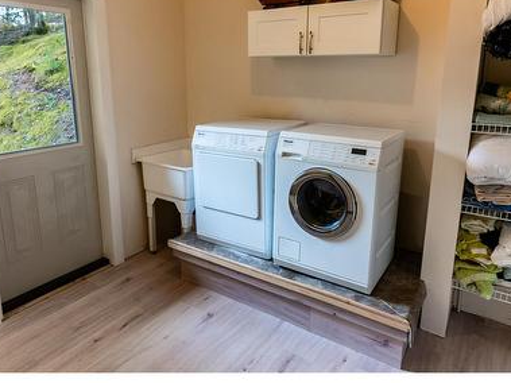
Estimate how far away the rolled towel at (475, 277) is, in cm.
189.6
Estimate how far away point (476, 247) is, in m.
1.923
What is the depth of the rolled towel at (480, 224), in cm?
193.0
